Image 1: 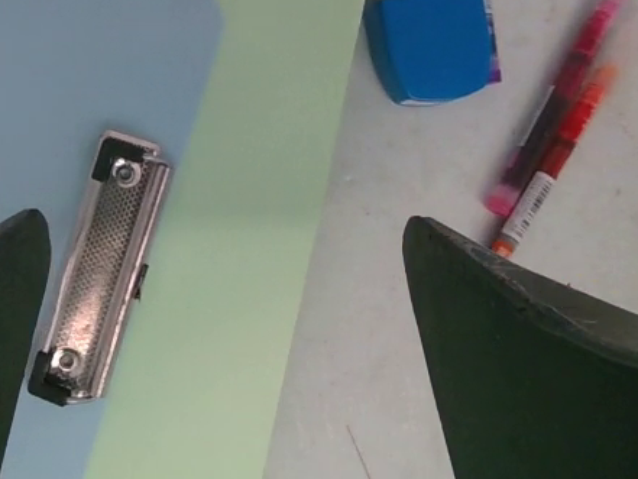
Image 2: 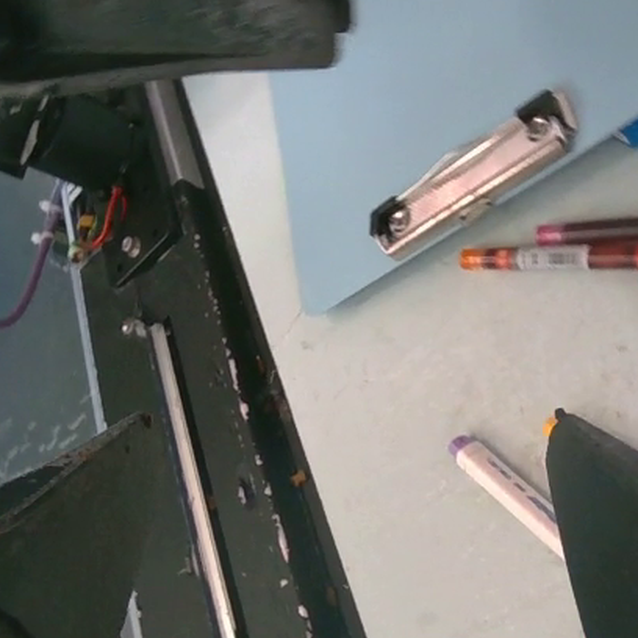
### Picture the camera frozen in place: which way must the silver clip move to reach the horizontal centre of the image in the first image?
Right

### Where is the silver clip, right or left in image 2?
Right

